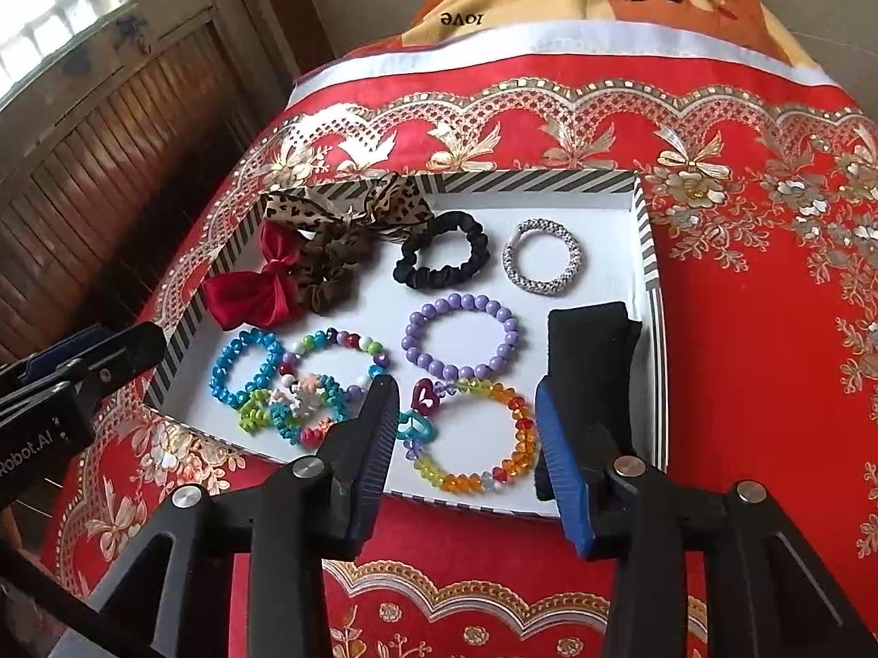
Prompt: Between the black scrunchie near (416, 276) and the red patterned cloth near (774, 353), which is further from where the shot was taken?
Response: the black scrunchie

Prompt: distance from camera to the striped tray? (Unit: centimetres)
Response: 29.8 centimetres

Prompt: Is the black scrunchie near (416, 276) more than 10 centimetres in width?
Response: no

